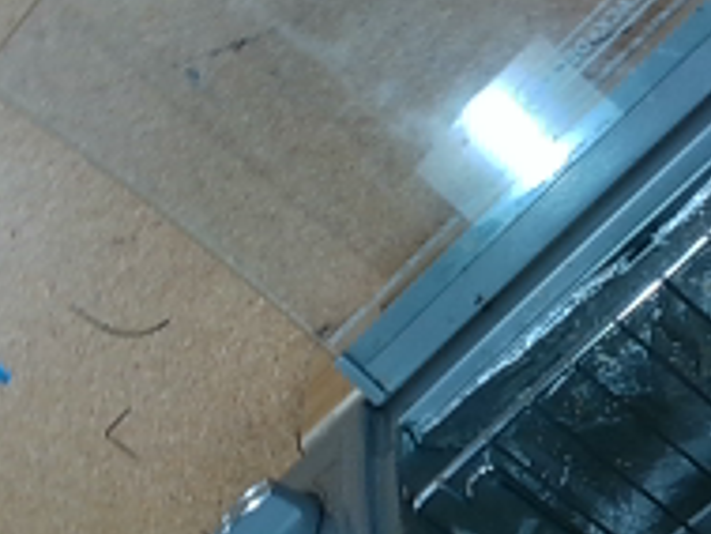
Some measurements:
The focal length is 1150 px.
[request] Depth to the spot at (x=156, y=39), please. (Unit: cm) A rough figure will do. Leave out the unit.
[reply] 43
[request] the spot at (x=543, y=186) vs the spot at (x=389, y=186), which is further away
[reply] spot at (x=389, y=186)
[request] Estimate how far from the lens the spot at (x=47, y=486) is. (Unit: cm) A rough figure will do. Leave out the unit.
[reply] 53
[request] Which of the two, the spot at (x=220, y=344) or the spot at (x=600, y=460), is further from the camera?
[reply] spot at (x=220, y=344)
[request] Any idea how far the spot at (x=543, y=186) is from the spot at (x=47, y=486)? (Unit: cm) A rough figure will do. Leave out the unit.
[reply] 28
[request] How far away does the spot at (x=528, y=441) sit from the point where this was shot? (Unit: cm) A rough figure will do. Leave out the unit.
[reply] 42
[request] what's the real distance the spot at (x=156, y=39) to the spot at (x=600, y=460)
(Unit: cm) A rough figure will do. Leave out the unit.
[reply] 23
